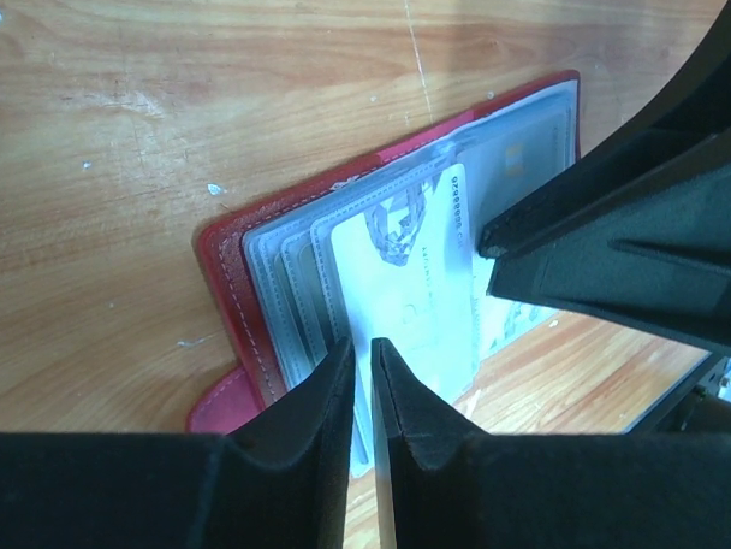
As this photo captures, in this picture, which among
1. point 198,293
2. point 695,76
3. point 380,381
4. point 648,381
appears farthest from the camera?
point 648,381

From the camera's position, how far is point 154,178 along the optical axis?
0.115m

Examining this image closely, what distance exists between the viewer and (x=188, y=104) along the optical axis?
115 mm

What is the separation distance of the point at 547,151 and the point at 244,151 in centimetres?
12.6

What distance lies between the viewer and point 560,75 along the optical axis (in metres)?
0.201

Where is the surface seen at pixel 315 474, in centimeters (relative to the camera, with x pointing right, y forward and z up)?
(-0.6, 6.5, -2.5)

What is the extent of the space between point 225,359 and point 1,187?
0.220 ft

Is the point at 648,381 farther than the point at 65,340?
Yes

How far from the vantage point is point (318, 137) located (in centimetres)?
13.9

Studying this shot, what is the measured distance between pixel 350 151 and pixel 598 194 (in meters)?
0.084

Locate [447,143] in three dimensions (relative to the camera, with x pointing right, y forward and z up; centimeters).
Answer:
(2.7, 16.8, 4.2)

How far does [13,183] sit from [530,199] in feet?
0.475

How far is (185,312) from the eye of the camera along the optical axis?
0.424ft

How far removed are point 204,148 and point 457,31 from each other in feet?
0.292

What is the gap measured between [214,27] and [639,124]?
0.132 m

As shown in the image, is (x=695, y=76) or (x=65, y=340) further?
(x=695, y=76)

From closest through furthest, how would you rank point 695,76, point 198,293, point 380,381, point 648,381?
point 380,381, point 198,293, point 695,76, point 648,381

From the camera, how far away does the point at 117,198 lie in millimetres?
111

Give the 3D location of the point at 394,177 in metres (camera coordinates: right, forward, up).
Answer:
(0.009, 0.156, 0.029)

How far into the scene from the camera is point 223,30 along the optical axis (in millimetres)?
115

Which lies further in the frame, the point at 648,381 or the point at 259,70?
the point at 648,381

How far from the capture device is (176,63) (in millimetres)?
111

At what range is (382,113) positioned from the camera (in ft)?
0.495
